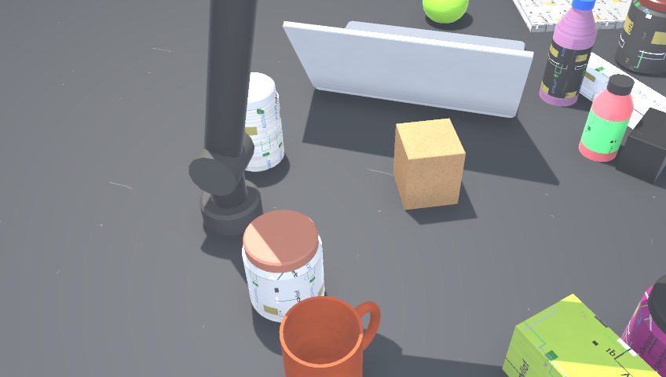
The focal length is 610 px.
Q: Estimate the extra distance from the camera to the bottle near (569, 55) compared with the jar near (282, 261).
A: Around 11 inches
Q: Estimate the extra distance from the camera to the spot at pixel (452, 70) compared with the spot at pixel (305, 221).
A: Around 7 inches
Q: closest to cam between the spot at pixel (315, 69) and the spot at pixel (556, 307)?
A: The spot at pixel (556, 307)
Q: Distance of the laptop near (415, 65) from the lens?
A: Around 32 inches
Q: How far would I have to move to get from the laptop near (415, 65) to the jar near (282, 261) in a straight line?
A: Around 14 inches
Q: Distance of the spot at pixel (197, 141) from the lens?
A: Around 35 inches
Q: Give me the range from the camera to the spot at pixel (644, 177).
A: Around 31 inches
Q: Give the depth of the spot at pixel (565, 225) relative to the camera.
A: Around 30 inches
